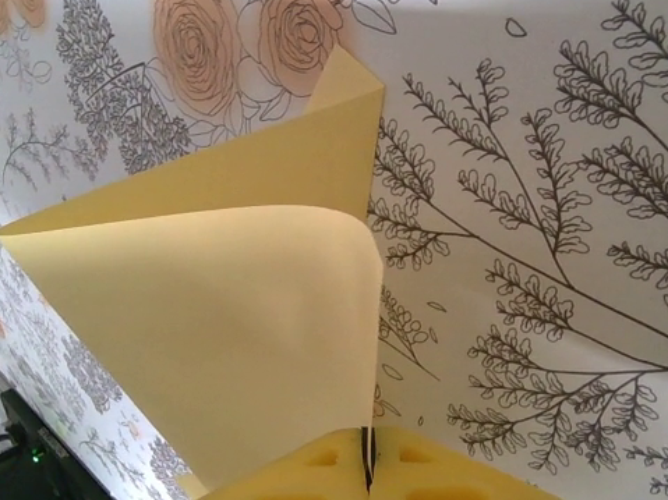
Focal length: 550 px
Say the depth of the spot at 283,91.
A. 220 millimeters
B. 133 millimeters
C. 365 millimeters
D. 603 millimeters
B.
How long would a straight line from the spot at 4,212 to the spot at 388,365 be?
A. 151 millimeters
B. 287 millimeters
B.
61 millimeters: is the spot at 324,3 farther than that from the camera?
A. Yes
B. No
A.
